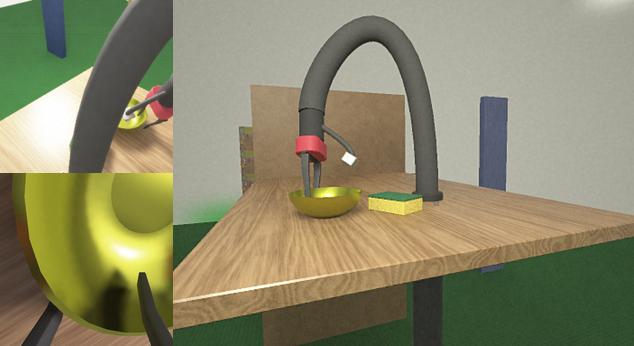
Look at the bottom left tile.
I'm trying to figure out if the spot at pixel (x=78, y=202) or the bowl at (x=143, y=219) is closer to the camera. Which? The spot at pixel (x=78, y=202) is closer.
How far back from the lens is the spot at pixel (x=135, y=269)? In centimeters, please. The depth is 12.7 centimeters.
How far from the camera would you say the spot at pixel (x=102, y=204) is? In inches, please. It's 4.2 inches away.
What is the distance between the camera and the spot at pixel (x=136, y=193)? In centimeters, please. That's 10.7 centimeters.
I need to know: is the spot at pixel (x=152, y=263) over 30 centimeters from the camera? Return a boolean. False
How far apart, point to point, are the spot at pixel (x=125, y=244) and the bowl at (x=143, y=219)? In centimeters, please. Somewhere around 2.2 centimeters.
